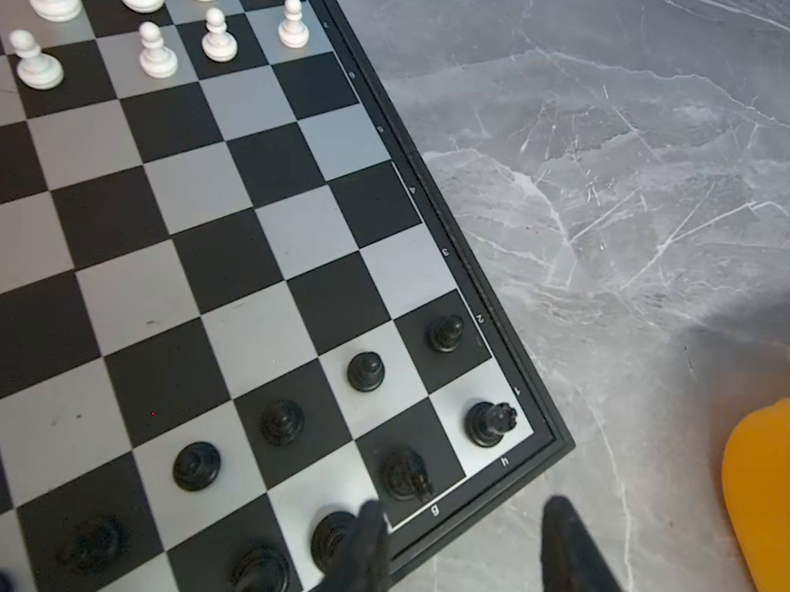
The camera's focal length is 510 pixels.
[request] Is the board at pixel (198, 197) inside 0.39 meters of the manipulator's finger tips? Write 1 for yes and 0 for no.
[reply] 1
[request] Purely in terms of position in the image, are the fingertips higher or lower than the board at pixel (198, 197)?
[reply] lower
